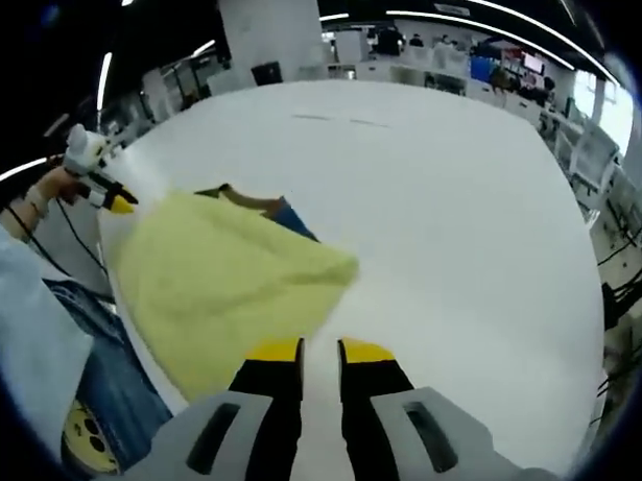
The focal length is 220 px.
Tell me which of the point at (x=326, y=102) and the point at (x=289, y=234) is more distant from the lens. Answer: the point at (x=326, y=102)
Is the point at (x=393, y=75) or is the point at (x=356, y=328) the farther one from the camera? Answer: the point at (x=393, y=75)
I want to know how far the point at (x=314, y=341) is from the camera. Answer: roughly 15.7 centimeters
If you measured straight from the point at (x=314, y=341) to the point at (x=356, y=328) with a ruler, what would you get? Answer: roughly 3.4 centimeters
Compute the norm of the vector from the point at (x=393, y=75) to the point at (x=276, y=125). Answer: roughly 206.4 centimeters
